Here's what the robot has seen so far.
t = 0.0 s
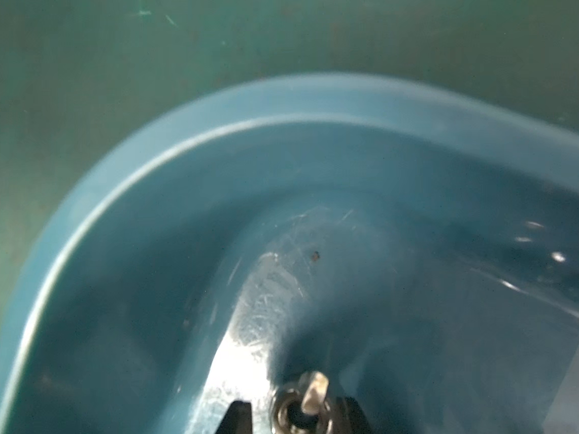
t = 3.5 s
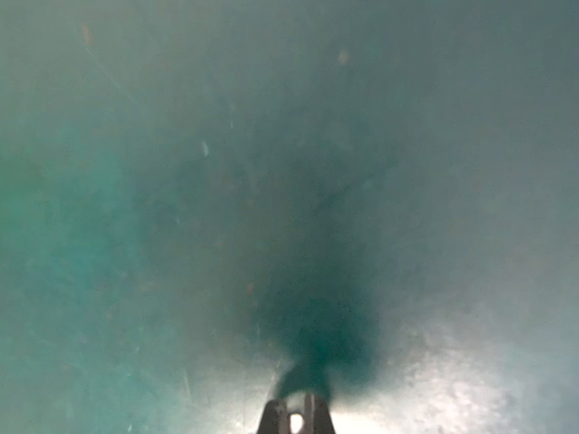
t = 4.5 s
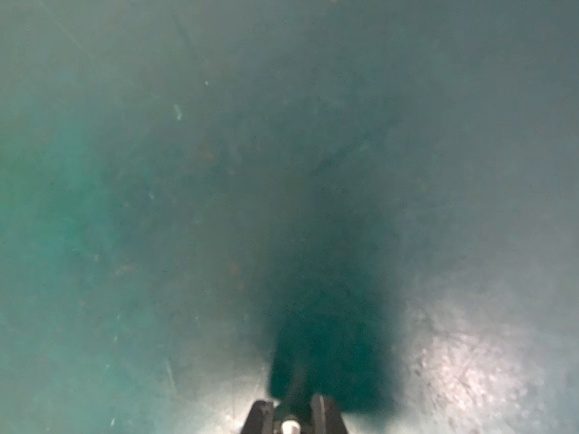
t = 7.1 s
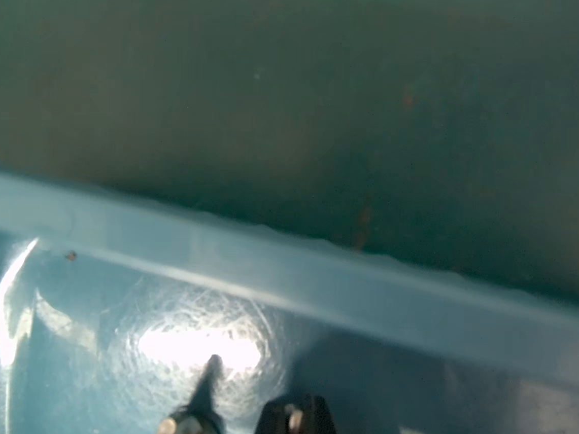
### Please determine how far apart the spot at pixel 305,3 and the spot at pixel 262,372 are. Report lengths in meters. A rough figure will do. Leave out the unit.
0.10

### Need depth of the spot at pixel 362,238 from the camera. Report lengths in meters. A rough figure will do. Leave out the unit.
0.10

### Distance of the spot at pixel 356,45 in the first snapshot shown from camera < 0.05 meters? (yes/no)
no

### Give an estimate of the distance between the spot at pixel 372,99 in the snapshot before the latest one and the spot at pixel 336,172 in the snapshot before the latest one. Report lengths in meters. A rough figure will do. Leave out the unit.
0.02

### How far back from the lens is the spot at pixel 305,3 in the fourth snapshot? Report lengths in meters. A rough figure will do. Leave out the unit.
0.10

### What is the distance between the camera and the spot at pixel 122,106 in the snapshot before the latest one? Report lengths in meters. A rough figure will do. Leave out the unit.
0.10

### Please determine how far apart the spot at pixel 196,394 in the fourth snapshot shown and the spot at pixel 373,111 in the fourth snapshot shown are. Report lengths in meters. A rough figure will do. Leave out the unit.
0.09

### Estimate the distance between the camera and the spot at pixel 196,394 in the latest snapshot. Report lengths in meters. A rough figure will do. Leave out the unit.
0.10

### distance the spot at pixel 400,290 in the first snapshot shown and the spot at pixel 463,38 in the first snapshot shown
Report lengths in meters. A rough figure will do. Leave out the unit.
0.07

